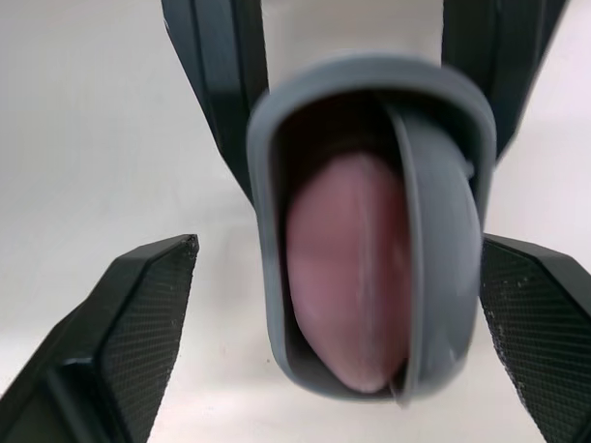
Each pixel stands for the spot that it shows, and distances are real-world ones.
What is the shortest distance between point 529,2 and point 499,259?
0.164ft

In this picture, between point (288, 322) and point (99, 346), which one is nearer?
point (99, 346)

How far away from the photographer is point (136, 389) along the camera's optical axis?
0.065 meters

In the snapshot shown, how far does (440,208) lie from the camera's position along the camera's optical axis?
0.061 m

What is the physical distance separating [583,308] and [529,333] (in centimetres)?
1.5

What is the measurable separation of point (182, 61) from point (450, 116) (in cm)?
5.0

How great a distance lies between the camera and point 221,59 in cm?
6.6

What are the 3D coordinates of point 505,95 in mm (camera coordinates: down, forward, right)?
(-24, 71, 40)

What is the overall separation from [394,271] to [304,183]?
23 mm

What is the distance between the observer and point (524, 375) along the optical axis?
0.246 feet

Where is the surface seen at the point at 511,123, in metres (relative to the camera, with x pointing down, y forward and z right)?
(-0.019, 0.073, 0.042)

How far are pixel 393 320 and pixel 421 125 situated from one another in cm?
3.4

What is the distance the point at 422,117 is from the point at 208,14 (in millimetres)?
41

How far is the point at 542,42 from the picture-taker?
68mm

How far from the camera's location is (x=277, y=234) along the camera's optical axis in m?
0.072

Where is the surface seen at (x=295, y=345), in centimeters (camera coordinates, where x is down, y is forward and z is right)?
(2.6, 8.1, 0.0)

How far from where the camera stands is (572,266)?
0.227ft

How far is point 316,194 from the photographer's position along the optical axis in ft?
0.213

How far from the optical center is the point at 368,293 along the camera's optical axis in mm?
62
